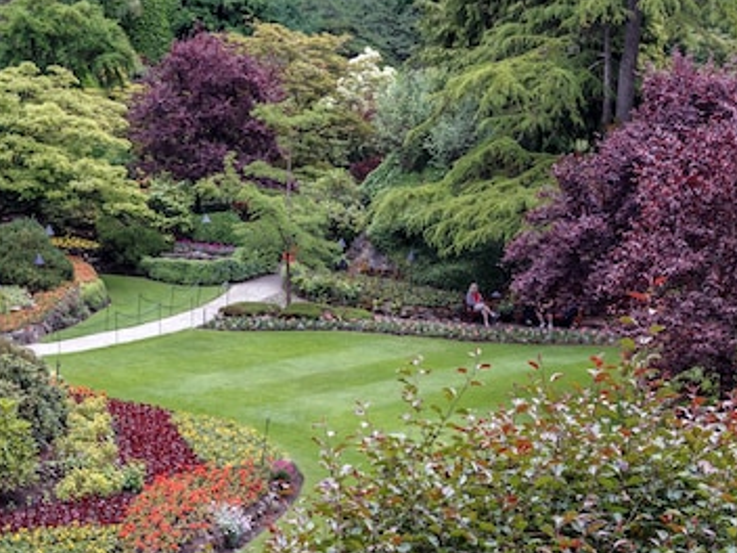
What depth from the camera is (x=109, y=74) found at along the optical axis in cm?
3842

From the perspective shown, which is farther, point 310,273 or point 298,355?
point 310,273

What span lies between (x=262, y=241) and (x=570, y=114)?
7010mm

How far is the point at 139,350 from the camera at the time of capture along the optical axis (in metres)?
21.2

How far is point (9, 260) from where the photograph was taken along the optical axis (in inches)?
1026

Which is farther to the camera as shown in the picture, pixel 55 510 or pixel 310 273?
pixel 310 273

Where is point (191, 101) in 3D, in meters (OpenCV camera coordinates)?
(-4.86, -4.80, 33.75)

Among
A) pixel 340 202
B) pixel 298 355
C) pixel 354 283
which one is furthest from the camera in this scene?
pixel 340 202

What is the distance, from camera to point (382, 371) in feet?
65.7

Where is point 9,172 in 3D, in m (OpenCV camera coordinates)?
(-8.27, -2.39, 28.03)

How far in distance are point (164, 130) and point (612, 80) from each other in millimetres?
13311

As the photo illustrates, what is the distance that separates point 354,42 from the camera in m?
48.6

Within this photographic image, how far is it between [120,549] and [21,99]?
22.1m

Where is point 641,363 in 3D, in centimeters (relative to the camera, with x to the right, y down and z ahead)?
(141, 45, 646)

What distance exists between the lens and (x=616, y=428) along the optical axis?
19.5ft

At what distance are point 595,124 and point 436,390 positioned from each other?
984 cm

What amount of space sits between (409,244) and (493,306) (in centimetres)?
323

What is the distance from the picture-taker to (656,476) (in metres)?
5.69

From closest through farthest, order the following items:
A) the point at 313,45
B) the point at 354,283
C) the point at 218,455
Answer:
the point at 218,455 < the point at 354,283 < the point at 313,45

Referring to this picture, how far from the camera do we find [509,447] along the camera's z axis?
584cm

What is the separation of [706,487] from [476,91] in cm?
1860

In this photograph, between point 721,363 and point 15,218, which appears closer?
point 721,363

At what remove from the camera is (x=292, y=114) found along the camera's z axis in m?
35.7
